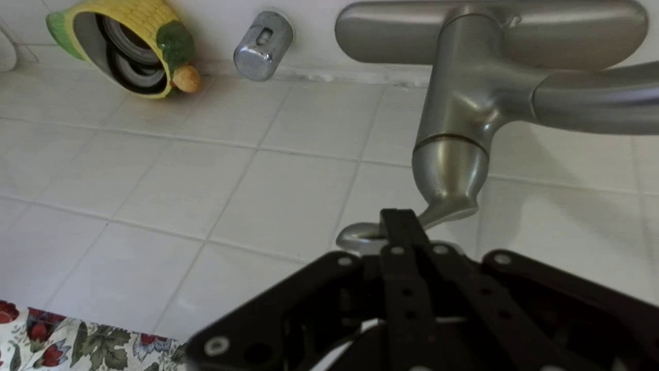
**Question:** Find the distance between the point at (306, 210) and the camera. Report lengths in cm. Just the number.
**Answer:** 33.3

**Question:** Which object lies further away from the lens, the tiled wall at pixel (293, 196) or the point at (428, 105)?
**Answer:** tiled wall at pixel (293, 196)

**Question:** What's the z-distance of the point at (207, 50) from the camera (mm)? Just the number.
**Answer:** 456

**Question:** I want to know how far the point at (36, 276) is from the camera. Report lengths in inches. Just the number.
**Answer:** 13.3

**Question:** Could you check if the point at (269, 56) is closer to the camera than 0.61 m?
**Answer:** yes

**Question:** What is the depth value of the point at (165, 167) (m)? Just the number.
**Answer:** 0.395

